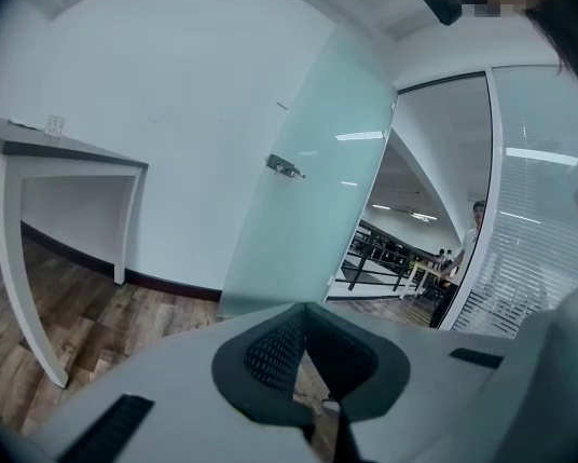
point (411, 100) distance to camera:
1.5 meters
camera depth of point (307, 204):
1.2 meters
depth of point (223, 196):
1.0 meters
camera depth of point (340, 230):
1.4 meters
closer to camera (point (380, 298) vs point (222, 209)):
point (222, 209)
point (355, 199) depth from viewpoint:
1.4 meters
